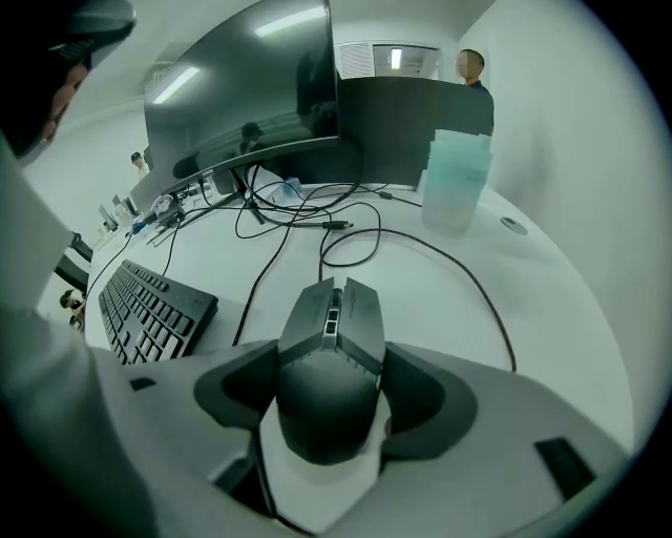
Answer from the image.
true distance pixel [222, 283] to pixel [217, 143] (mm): 301
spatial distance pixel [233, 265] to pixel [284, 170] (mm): 290
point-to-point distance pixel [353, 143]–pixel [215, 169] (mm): 309
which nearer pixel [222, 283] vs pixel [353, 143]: pixel [222, 283]
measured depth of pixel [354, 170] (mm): 333
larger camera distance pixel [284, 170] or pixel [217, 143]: pixel [284, 170]
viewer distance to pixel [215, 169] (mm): 270
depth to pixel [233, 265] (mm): 208
